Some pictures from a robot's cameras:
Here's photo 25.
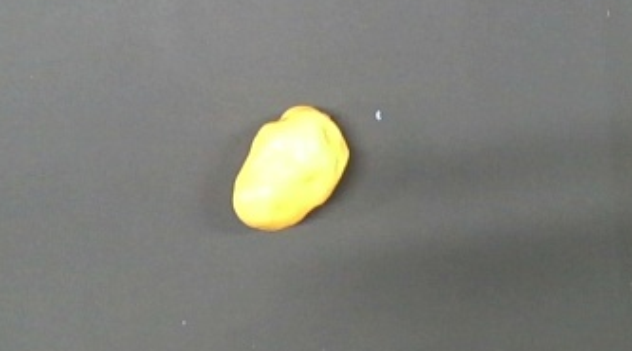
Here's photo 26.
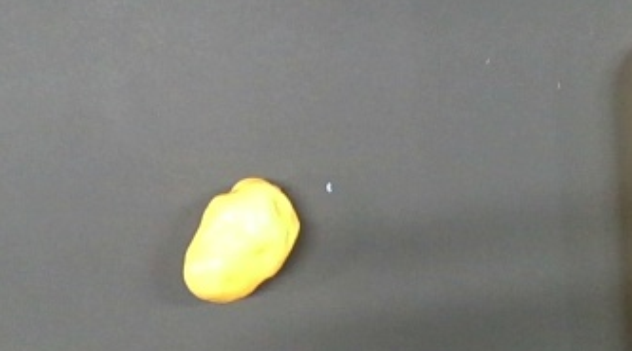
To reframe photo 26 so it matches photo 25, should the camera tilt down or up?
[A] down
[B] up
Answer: [A] down
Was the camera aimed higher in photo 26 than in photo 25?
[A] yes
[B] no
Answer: [A] yes
